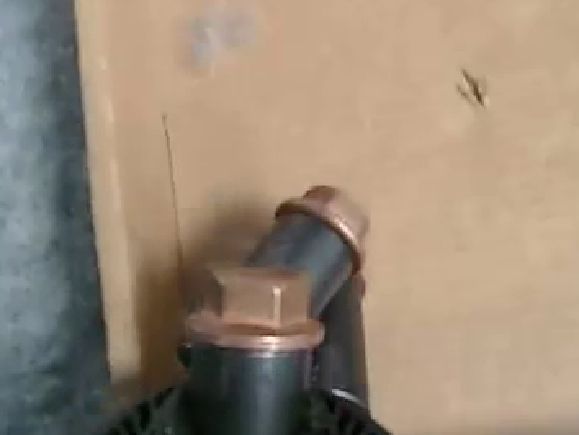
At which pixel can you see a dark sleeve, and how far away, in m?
(239, 398), 0.108 m

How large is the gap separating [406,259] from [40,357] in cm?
9.2

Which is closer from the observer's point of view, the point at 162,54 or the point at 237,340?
the point at 237,340

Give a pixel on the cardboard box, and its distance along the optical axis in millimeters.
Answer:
(112,120), 152 millimeters

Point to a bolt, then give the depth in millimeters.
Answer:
[264,296], 111 millimeters

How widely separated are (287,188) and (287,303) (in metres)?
0.076

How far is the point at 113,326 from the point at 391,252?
0.071m

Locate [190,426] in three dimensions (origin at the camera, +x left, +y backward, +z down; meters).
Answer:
(0.015, -0.111, 0.032)

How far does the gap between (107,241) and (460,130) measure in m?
0.093

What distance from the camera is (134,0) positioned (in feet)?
0.599

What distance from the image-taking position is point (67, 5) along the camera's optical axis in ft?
0.681

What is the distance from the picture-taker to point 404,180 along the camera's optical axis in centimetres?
18.4

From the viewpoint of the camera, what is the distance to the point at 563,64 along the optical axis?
0.191m

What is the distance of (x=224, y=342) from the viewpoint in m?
0.108

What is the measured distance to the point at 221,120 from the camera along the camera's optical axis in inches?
7.59

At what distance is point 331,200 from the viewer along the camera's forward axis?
0.140 metres

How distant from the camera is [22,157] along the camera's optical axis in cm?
19.4

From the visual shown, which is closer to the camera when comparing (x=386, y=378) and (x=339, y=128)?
(x=386, y=378)

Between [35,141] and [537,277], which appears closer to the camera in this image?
[537,277]

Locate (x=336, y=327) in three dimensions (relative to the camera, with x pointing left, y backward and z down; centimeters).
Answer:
(-0.9, -14.1, 2.1)
